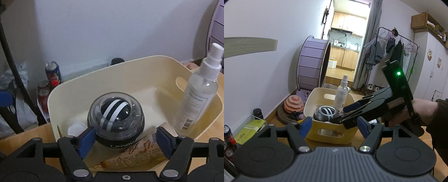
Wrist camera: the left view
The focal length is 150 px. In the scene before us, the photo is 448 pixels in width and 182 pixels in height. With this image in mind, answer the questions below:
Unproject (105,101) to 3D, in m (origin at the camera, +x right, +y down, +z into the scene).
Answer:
(-0.008, 0.012, 0.180)

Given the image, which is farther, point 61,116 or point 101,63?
point 101,63

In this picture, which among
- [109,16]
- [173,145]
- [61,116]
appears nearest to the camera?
[173,145]

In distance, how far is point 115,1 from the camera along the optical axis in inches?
23.89

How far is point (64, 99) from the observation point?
18.6 centimetres

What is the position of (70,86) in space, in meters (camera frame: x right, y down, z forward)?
(-0.051, -0.006, 0.185)

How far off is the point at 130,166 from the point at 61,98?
0.375ft

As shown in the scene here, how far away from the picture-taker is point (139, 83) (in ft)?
0.81

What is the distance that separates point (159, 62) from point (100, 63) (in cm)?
61.1

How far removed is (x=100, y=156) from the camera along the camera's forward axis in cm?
18.2

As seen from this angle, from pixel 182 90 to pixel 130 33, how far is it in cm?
61.2

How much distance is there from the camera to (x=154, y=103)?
0.25m

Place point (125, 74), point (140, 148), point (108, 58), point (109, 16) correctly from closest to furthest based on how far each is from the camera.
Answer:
point (140, 148)
point (125, 74)
point (109, 16)
point (108, 58)

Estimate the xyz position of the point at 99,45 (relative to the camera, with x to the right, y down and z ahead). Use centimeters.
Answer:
(-6.2, -22.6, 74.2)

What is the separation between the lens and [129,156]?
6.21 inches

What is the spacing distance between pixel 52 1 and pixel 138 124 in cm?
59.1

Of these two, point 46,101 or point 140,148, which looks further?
point 46,101

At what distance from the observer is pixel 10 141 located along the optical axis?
0.20 meters

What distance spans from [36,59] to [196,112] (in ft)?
2.26

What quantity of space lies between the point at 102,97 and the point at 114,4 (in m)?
0.59

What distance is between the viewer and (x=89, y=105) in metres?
0.22

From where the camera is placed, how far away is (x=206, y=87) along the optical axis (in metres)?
0.14

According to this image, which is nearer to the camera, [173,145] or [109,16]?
[173,145]
